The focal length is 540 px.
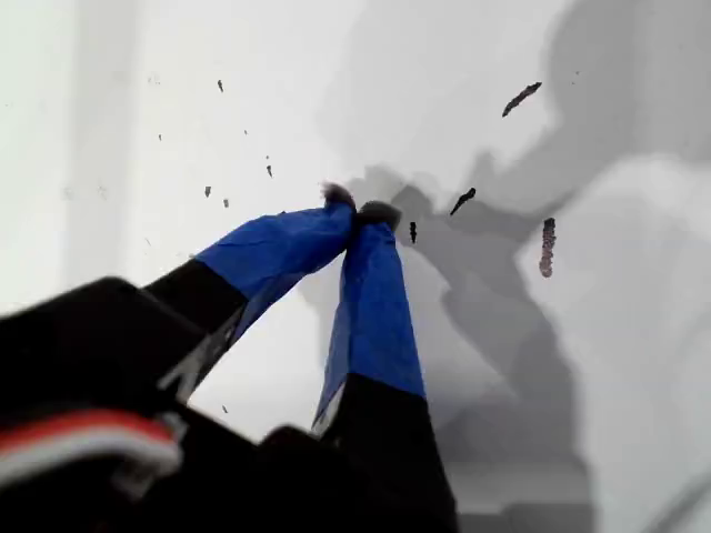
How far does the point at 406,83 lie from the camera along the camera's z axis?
0.541 ft

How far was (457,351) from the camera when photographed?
183mm

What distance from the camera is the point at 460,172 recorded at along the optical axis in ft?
0.540

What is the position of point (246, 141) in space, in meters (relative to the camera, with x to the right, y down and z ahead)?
(-0.038, -0.045, 0.197)

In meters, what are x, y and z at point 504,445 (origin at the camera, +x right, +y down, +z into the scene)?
(0.052, 0.061, 0.185)

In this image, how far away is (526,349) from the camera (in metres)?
0.172

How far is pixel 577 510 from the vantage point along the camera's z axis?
17.9cm

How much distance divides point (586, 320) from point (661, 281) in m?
0.023

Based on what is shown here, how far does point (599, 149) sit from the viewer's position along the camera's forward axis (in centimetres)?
14.6

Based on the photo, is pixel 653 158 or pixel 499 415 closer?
pixel 653 158

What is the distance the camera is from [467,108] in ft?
0.522

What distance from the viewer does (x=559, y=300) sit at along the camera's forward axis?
16.3 centimetres

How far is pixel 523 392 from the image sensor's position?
177 millimetres

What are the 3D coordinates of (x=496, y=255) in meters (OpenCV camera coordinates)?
(0.044, -0.003, 0.167)

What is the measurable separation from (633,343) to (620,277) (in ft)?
0.066

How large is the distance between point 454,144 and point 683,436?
0.350 feet

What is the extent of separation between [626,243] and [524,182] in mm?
32

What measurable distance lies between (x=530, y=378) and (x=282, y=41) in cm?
13.6

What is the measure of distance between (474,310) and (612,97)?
0.239ft

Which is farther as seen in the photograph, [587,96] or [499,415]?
[499,415]
